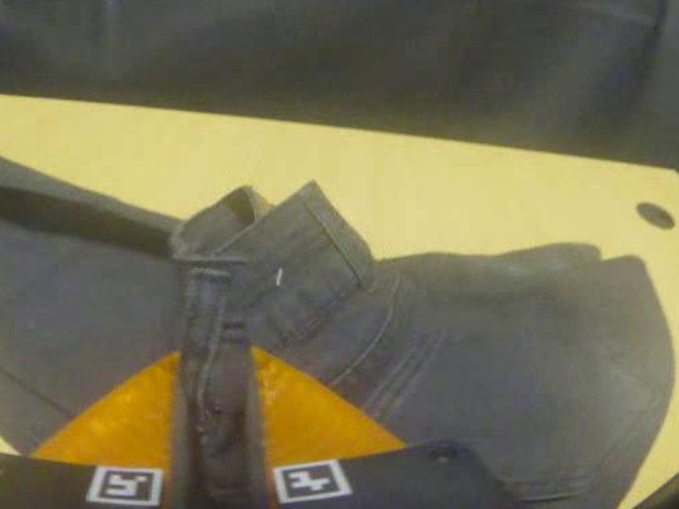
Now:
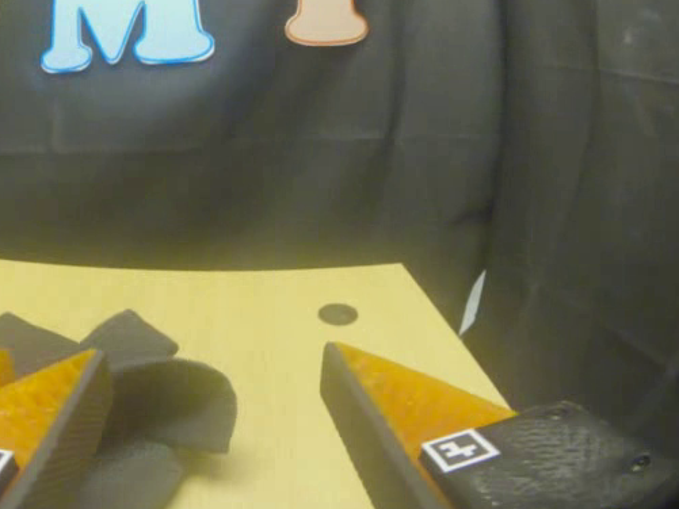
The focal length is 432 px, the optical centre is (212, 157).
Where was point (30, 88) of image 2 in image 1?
out of view
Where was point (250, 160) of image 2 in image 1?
[522, 20]
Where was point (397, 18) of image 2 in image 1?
out of view
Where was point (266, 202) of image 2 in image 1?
[533, 76]
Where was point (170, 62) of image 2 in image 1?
out of view
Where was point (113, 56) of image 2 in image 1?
out of view
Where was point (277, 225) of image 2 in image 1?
[540, 107]
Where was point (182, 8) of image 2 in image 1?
out of view
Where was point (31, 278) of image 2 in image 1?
[245, 136]
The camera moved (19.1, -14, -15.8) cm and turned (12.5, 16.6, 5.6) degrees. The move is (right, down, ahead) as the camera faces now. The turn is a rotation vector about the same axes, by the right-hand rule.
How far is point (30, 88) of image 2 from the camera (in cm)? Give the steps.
Same point in image 1: out of view, so can't triangulate
Depth ~ 76.8 cm
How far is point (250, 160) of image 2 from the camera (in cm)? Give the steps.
Same point in image 1: (522, 20)
Lens distortion: too large to triangulate
Depth ~ 75.5 cm
